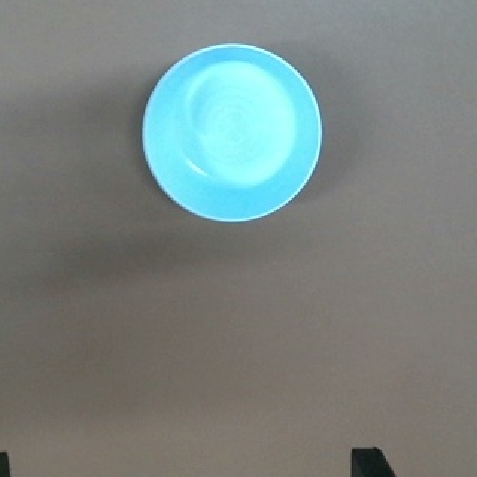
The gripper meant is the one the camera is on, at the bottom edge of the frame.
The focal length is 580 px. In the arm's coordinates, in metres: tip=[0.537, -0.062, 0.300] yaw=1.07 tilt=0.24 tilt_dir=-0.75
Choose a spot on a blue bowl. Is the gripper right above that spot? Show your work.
Blue bowl: at (231, 119)
Spot straight below the gripper: (223, 198)
Offset right in the image ≈ 0.006 m
Offset up in the image ≈ 0.056 m
Image right, in the arm's axes = (cos(yaw), sin(yaw)) = (cos(1.07), sin(1.07)) = (0.480, 0.877)
Image up, in the arm's axes = (-sin(yaw), cos(yaw)) = (-0.877, 0.480)
Move = offset right · image right + offset up · image up = 0.006 · (0.480, 0.877) + 0.056 · (-0.877, 0.480) = (-0.046, 0.032) m
New position = tip + move = (0.537, -0.062) + (-0.046, 0.032) = (0.491, -0.030) m
Distance to move = √((-0.046)² + 0.032²) = 0.056 m
Lined up (within 0.02 m)? 0.056 ≥ 0.02, so no
